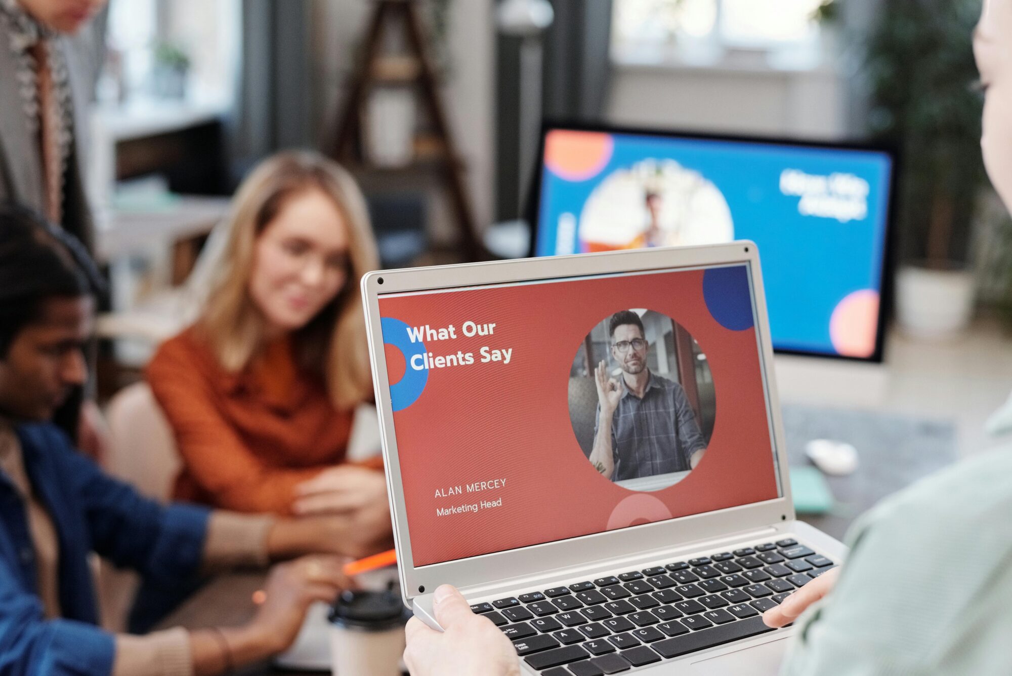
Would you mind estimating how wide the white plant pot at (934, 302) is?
0.25 m
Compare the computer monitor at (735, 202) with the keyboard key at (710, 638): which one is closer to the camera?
The keyboard key
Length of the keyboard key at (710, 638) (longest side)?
0.10 m
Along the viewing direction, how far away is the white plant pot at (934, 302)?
4.97 m
